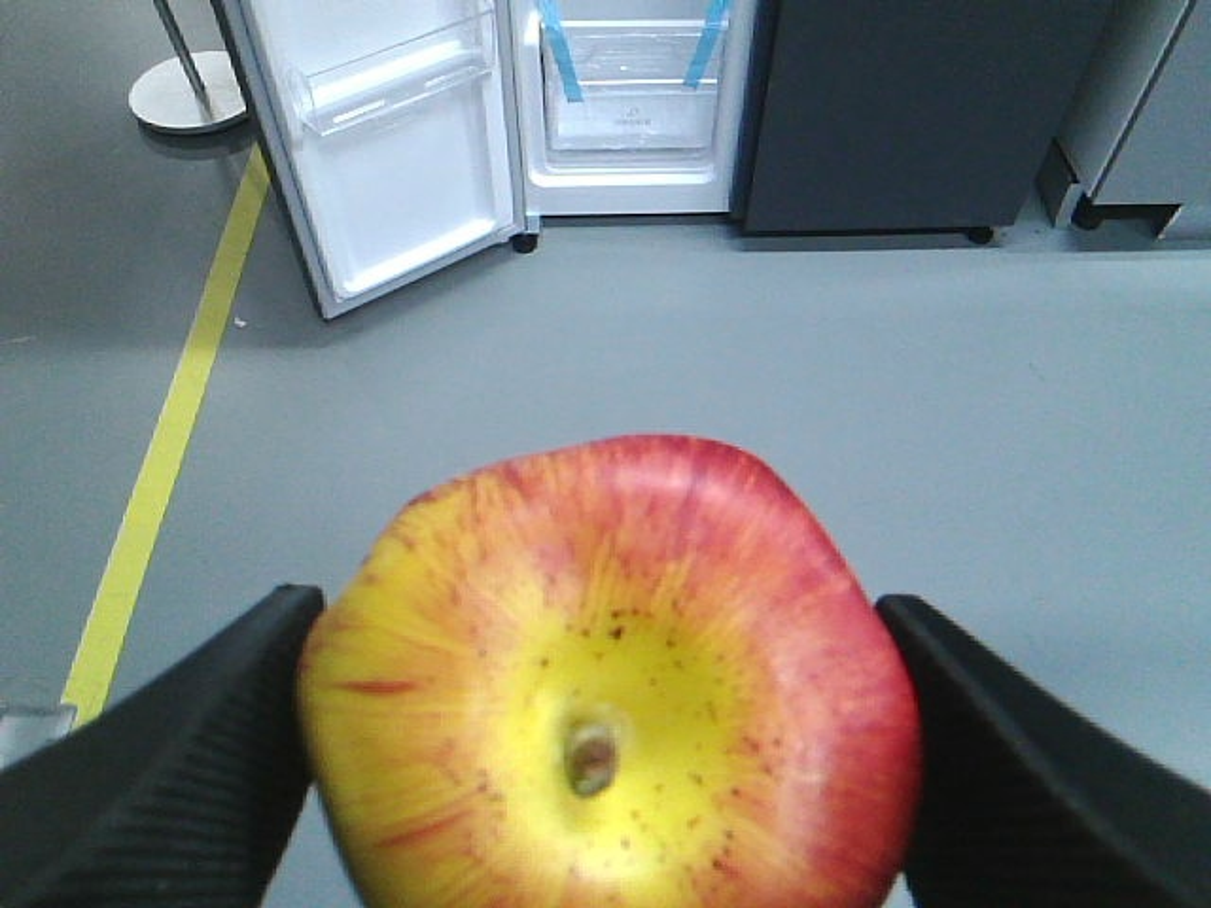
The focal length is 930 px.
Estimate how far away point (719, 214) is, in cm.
172.1
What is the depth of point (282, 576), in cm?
126.4
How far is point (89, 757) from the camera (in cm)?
8.1
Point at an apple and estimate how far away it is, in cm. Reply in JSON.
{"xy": [602, 680], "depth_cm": 10.0}
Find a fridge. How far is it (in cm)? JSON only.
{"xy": [426, 127], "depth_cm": 135.9}
